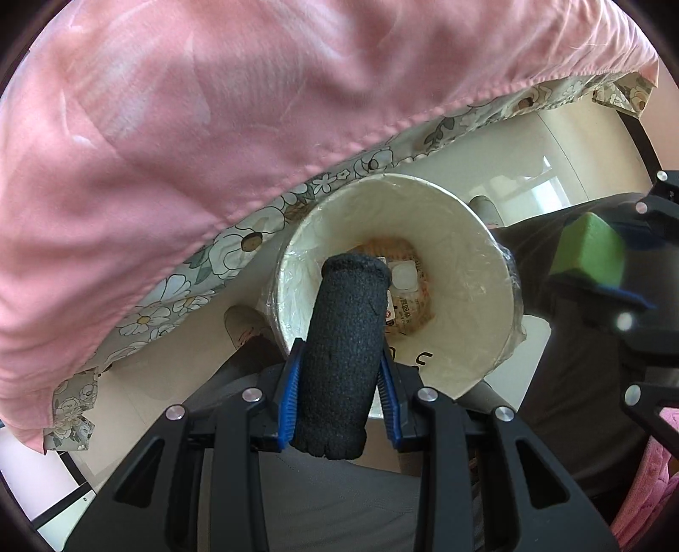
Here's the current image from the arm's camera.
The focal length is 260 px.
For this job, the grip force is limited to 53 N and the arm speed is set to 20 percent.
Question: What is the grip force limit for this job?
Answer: The grip force limit is 53 N.

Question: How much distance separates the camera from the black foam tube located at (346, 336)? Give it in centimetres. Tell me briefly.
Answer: 9.7 cm.

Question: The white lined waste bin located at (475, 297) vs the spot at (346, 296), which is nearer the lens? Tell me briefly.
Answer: It's the spot at (346, 296).

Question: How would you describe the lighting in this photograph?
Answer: The scene is adequately lit, with bright reflections visible on the glossy floor tiles.

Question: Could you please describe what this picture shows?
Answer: A gripper holds a dark, foam-like cylinder over a white, plastic-lined bin beside a pink cover and a floral fabric, with a person's legs visible nearby.

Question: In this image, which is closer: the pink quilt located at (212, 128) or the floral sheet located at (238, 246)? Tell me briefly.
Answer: Closer: the pink quilt

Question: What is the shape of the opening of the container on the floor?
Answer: Round

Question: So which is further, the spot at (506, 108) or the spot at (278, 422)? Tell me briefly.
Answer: I'd go with the spot at (506, 108).

